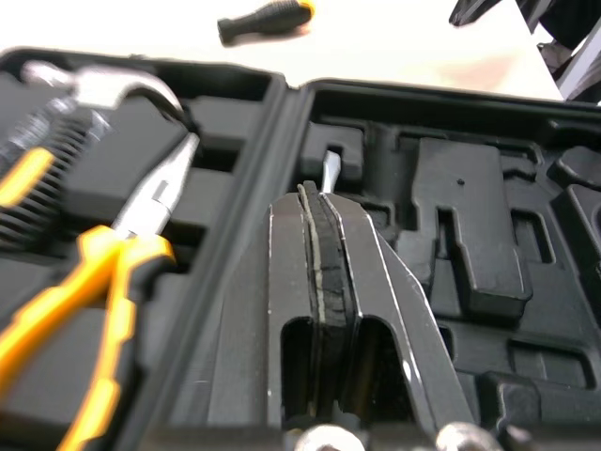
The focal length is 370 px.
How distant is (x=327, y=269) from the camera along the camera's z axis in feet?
0.206

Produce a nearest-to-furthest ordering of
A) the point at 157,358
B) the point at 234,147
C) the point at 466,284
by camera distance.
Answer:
the point at 157,358
the point at 466,284
the point at 234,147

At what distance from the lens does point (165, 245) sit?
14.0 cm

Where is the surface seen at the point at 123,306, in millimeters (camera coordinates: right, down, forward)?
(-59, 27, 121)

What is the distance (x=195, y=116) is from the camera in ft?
0.628

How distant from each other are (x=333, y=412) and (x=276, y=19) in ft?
1.178

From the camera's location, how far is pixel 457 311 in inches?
5.53

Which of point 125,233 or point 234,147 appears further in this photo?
point 234,147

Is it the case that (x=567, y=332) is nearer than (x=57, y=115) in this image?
Yes

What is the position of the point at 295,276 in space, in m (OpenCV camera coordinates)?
(-0.001, 0.008, 0.061)

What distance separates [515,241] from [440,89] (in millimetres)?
97

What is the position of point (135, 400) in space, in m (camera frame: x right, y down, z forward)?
(-0.050, 0.053, 0.110)

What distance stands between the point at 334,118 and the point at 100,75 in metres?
0.139

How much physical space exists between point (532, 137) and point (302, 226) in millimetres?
188

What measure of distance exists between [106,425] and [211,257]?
0.058 meters

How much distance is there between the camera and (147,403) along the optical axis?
0.104 m

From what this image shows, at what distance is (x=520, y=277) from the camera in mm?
136

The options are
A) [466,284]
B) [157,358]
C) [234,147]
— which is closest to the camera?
[157,358]

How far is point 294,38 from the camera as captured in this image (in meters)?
0.361

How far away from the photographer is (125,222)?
14.9cm

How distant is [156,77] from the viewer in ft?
0.720

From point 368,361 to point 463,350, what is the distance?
91mm

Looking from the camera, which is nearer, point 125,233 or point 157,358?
point 157,358
